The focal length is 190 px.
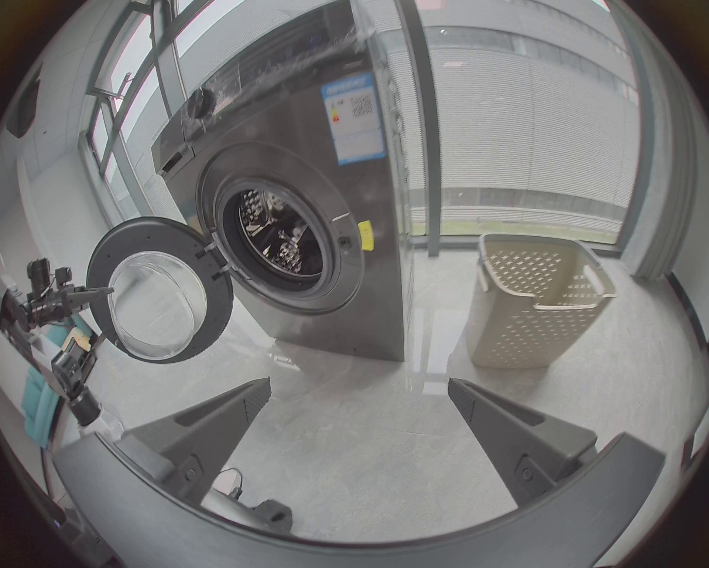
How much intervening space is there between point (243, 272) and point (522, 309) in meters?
0.724

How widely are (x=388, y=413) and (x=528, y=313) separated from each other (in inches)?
18.12

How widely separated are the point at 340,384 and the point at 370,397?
11.2 cm

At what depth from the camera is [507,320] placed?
364 millimetres

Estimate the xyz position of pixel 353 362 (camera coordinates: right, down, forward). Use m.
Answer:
(-0.003, 0.282, 0.655)

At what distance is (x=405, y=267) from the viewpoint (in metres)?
0.407

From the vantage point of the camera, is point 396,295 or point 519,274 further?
point 519,274

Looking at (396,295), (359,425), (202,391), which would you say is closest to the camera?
(396,295)

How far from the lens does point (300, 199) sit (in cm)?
31.1

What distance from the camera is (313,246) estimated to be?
528mm

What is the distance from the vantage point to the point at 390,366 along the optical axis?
0.616m

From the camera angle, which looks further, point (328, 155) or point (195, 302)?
point (195, 302)

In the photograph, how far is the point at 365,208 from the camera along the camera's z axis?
28.5 centimetres

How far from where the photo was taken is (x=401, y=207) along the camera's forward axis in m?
0.297

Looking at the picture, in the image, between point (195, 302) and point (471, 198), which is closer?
point (195, 302)

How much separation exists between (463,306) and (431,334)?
0.199 metres

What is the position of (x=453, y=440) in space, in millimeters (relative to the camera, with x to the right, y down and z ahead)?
(271, 429, 395)

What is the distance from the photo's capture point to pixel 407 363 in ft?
2.001

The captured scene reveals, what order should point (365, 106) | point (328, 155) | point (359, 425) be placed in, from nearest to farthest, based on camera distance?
point (365, 106), point (328, 155), point (359, 425)

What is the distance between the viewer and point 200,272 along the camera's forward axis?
436mm

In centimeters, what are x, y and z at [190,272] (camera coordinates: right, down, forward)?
(-44.0, -3.0, 41.7)

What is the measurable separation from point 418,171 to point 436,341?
753 millimetres

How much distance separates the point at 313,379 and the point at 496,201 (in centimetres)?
118.1
